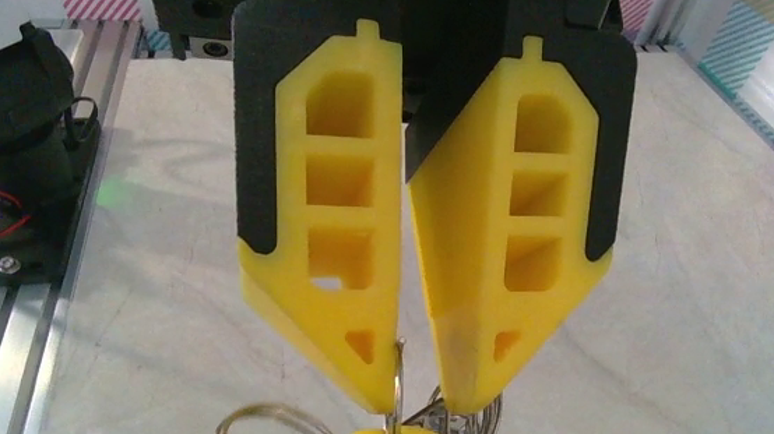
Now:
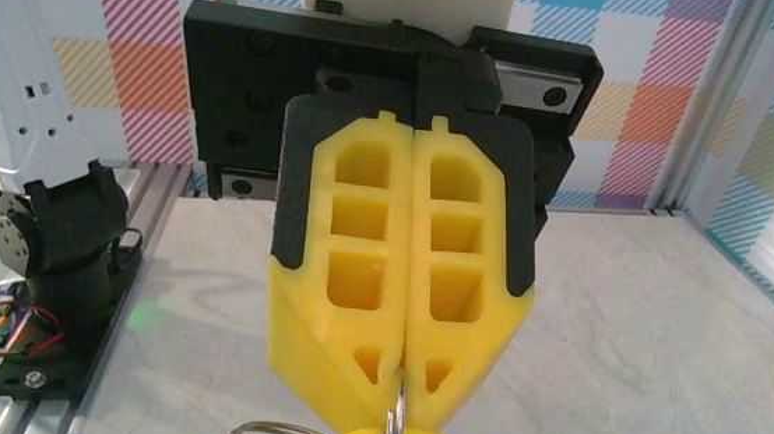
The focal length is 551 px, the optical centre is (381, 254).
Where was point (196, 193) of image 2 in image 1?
[150, 53]
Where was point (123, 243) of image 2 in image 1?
[77, 114]
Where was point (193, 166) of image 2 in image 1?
[142, 23]
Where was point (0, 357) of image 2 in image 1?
out of view
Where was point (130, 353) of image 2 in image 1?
[105, 231]
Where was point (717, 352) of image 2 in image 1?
[703, 192]
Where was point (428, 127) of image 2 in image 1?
moved
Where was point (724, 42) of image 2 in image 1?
out of view
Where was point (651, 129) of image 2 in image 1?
out of view
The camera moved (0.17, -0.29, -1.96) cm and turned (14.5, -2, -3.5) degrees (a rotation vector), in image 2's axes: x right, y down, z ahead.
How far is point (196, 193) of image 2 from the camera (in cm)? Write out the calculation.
Same point in image 1: (150, 53)
Lens distortion: small
With the camera's turn undone = (150, 53) rotated by (-14.5, 2, 3.5) degrees = (193, 190)
Parallax in x = 193 - 196 = -3 px, too small to triangulate
Estimated depth ≈ 73.3 cm
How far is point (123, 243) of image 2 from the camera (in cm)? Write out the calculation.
Same point in image 1: (77, 114)
Lens distortion: small
With the camera's turn undone = (77, 114) rotated by (-14.5, 2, 3.5) degrees = (116, 241)
Parallax in x = 116 - 123 = -7 px, too small to triangulate
Estimated depth ≈ 59.0 cm
